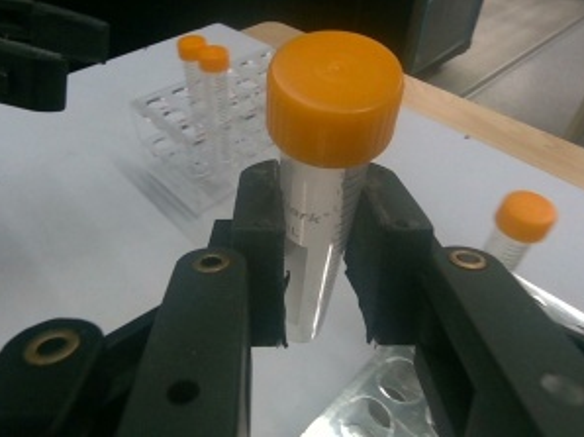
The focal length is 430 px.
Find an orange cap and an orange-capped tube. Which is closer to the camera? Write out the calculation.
Orange cap: pixel (334, 73), depth ≈ 6.5 cm
Orange-capped tube: pixel (524, 216), depth ≈ 16.9 cm
Depths: 6.5 < 16.9
Answer: orange cap
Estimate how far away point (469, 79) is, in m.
1.97
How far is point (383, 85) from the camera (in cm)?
6.5
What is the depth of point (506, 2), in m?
2.71
